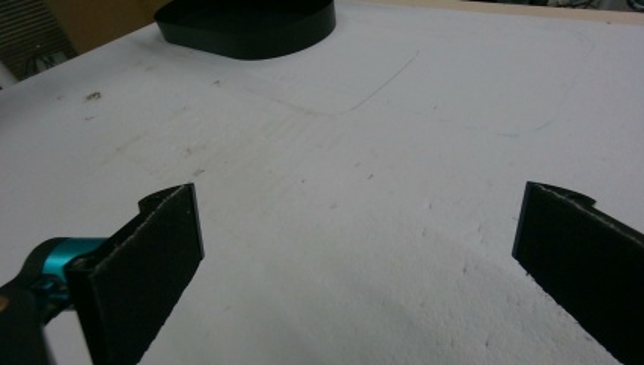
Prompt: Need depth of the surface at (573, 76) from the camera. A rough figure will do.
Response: The depth is 25 centimetres.

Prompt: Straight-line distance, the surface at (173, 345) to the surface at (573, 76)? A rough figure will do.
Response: Just about 32 centimetres.

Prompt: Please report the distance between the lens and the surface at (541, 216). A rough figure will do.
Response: Roughly 8 centimetres from the viewpoint.

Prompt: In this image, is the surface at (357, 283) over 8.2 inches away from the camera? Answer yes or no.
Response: no

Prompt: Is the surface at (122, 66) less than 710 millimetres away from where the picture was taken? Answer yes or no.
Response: yes

